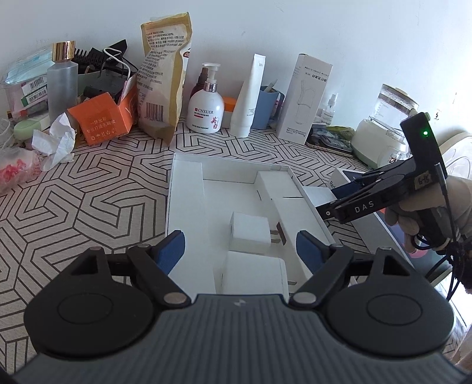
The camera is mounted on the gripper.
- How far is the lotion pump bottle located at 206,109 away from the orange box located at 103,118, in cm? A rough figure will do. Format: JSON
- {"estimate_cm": 20}
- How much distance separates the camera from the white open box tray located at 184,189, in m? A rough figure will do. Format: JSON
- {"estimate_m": 0.24}
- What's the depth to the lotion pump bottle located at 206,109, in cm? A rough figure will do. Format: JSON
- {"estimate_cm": 41}
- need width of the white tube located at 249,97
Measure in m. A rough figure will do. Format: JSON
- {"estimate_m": 0.04}
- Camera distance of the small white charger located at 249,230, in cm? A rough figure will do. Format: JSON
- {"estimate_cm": 22}
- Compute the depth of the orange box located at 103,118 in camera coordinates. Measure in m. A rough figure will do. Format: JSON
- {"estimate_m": 0.29}
